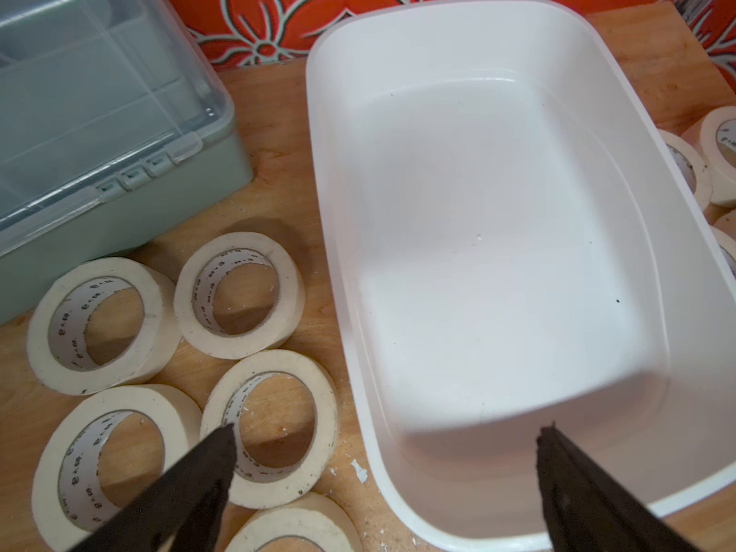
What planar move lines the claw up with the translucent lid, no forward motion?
180mm left, 95mm up
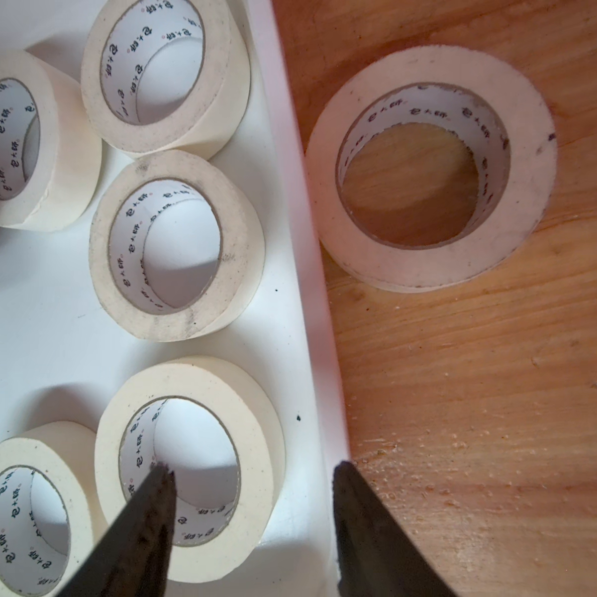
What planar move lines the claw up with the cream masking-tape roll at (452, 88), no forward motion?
100mm right, 99mm up
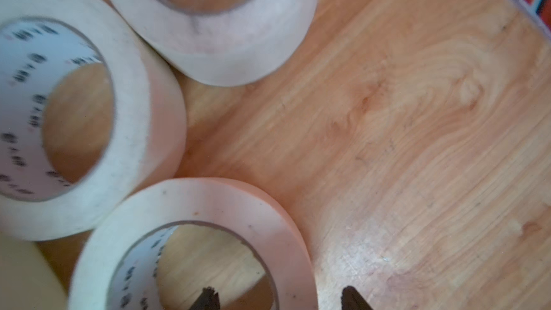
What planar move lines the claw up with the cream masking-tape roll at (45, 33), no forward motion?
123mm left, 102mm up
